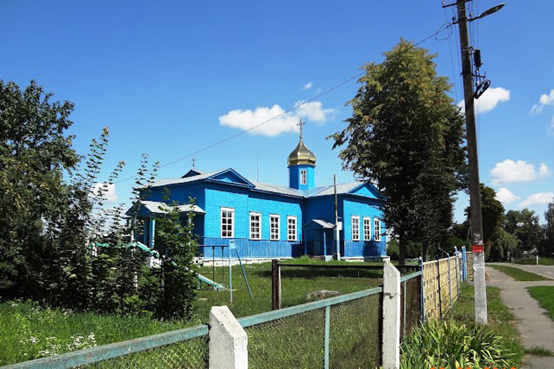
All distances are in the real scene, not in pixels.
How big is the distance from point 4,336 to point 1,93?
21.7 m

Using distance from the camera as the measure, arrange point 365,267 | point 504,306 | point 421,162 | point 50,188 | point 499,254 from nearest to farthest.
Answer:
point 365,267 → point 50,188 → point 504,306 → point 421,162 → point 499,254

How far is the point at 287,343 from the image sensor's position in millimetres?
3879

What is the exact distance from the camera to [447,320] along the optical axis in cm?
991

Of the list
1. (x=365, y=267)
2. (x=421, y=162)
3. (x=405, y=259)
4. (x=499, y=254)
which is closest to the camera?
(x=365, y=267)

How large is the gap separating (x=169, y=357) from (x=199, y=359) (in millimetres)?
175

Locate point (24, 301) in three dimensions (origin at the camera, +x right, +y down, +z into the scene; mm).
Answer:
(-5150, 2396, 10016)

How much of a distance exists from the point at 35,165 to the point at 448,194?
19117 millimetres

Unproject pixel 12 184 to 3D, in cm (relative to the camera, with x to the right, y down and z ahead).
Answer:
(-568, 1, 1052)

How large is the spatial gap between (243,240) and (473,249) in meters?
20.7

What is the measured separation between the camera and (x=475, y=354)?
646 centimetres

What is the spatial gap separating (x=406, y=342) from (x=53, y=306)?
668 cm

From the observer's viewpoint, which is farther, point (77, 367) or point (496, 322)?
point (496, 322)

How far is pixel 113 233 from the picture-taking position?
353 inches

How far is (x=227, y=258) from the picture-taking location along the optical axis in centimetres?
2842

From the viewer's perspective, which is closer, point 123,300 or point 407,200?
point 123,300

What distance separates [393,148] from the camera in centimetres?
2336

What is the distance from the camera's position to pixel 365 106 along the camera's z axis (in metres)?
24.7

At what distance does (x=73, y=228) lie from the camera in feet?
30.7

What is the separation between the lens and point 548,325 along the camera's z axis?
1098cm

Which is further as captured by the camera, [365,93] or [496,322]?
[365,93]

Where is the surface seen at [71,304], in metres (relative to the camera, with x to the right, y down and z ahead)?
(-3.82, 2.23, 9.09)

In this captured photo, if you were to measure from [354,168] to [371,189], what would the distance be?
54.9ft
